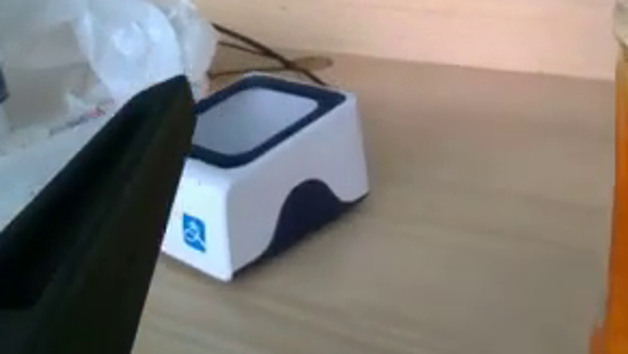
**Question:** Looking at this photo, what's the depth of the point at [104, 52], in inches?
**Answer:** 24.6

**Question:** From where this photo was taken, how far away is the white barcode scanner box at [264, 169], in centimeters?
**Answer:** 36.6

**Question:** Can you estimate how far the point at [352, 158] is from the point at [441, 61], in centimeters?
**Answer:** 27.7

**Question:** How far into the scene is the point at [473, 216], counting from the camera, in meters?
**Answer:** 0.402

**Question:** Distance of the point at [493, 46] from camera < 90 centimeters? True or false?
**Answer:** True.

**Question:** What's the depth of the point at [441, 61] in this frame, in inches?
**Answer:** 25.8

